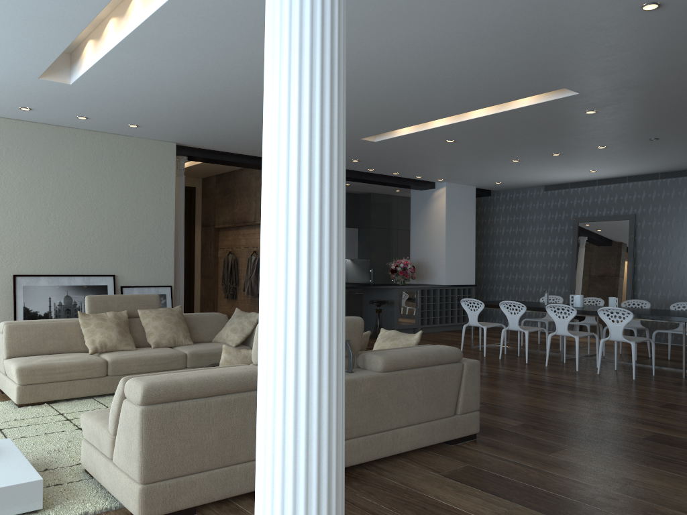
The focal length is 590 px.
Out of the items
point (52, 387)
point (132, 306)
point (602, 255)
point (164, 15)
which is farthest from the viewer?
point (602, 255)

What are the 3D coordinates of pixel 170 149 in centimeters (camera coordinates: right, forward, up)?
(-241, 831, 151)

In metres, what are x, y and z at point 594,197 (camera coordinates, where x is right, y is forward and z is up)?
(4.79, 11.38, 1.15)

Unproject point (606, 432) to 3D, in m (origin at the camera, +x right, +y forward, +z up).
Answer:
(2.05, 4.64, -1.37)

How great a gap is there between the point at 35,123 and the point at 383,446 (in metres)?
5.99

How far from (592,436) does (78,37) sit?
5.46m

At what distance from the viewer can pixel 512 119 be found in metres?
6.84

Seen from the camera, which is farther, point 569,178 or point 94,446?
point 569,178

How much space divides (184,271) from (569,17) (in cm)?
907

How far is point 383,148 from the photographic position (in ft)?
28.3

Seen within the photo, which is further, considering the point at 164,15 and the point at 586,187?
the point at 586,187

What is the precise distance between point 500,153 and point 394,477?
6389mm

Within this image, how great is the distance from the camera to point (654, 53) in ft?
15.5

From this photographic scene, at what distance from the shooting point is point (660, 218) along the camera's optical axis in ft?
34.2

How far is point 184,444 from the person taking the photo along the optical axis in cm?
297

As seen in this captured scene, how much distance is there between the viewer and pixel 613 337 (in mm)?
7128

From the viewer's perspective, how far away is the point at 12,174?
7.09 metres

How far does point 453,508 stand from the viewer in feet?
10.3

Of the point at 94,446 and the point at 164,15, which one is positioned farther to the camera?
the point at 164,15

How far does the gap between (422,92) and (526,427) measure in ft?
10.6

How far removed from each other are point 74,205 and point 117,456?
5.25 metres

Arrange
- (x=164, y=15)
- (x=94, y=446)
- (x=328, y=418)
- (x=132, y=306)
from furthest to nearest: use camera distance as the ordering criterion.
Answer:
(x=132, y=306) → (x=164, y=15) → (x=94, y=446) → (x=328, y=418)

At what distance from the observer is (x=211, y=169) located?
10.7 m
